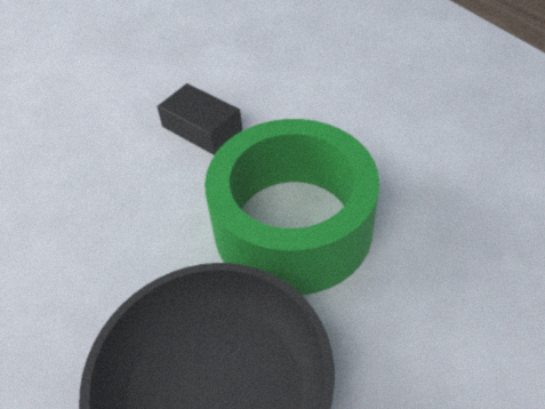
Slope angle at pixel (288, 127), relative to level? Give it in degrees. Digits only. 0
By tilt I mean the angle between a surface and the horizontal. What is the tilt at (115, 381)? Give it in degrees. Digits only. 52
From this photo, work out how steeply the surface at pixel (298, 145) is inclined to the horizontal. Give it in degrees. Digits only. 90
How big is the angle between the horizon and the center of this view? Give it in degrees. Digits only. 51
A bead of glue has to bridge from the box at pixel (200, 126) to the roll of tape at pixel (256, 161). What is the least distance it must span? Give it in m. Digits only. 0.035
